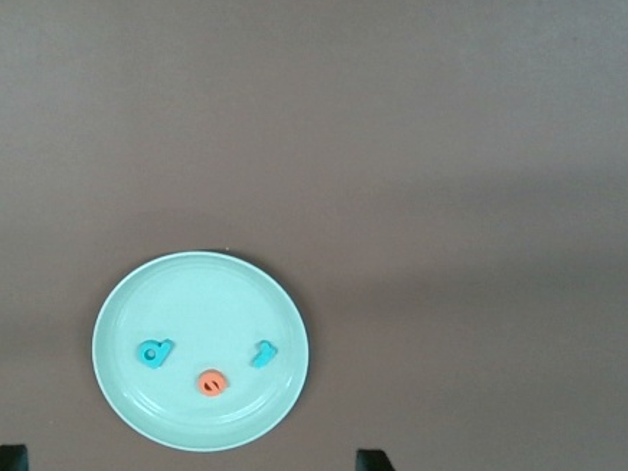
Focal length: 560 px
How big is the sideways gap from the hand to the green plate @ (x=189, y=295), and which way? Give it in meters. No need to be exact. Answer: left: 0.03
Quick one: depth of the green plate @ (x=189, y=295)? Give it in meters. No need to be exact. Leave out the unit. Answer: 0.51
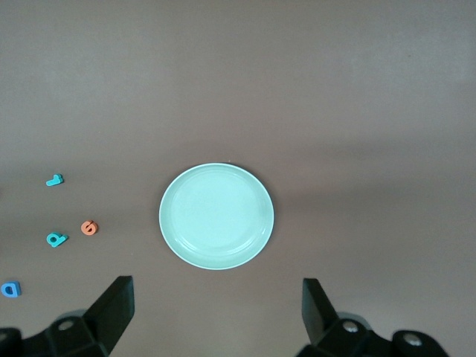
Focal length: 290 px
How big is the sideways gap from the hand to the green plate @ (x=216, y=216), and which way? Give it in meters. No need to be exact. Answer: left: 0.03
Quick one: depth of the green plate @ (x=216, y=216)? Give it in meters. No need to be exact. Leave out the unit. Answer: 0.51
